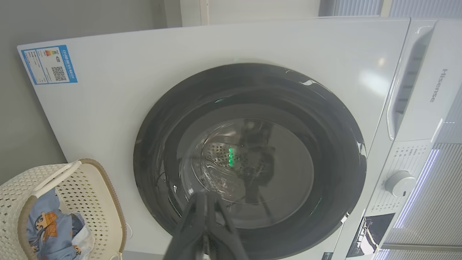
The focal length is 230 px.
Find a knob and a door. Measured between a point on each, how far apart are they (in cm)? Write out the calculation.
Knob: pixel (399, 183), depth ≈ 41.6 cm
Door: pixel (248, 163), depth ≈ 50.5 cm
Difference in the image plane ≈ 27.9 cm
Depth difference = 50.5 - 41.6 = 8.9 cm
Distance = √(difference in the image plane² + depth difference²) = √(27.9² + 8.9²) = 29.3 cm
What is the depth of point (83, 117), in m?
0.466
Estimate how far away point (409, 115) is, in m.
0.363
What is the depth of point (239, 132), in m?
0.461
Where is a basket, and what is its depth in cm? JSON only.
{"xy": [4, 213], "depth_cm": 33.8}
